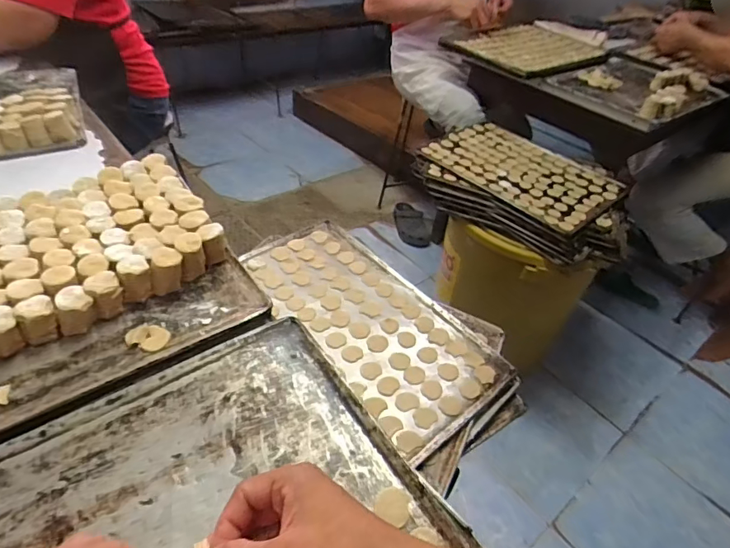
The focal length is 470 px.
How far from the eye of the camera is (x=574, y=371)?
1481 mm

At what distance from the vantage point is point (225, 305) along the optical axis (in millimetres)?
521

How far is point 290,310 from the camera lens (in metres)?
0.761

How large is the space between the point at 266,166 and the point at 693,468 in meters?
2.171

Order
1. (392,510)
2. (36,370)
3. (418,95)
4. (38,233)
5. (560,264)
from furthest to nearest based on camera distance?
(418,95) > (560,264) > (38,233) > (36,370) > (392,510)

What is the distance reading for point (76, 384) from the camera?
44.0 centimetres

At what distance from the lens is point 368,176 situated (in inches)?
96.22

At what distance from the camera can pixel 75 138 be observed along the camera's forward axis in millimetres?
798

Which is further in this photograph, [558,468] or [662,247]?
[662,247]

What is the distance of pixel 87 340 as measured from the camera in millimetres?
483

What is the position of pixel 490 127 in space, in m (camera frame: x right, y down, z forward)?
(0.378, -0.441, 1.416)

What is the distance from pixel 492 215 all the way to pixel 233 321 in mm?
791

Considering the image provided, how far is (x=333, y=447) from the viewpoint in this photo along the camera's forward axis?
1.348 ft

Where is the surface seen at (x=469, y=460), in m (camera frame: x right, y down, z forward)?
(0.294, 0.523, 1.321)

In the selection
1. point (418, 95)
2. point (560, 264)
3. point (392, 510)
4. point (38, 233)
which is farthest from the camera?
point (418, 95)

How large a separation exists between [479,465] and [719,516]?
647 mm

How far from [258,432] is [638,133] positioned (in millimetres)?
1203

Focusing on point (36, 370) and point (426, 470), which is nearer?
point (36, 370)

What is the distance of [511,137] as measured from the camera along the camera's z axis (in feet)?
4.512

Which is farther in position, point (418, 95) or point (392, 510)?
point (418, 95)

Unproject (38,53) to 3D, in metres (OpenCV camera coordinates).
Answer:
(-0.722, -0.488, 1.039)

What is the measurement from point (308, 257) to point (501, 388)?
1.290 feet

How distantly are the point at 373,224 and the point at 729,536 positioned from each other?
1553 mm
